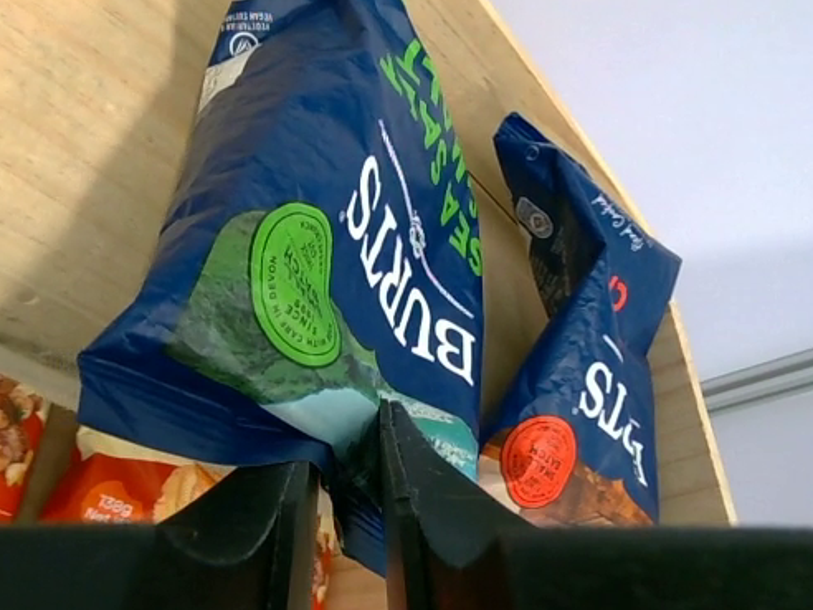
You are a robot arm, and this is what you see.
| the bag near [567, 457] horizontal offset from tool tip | right: 2.7 in |
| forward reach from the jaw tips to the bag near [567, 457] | 0.9 in |
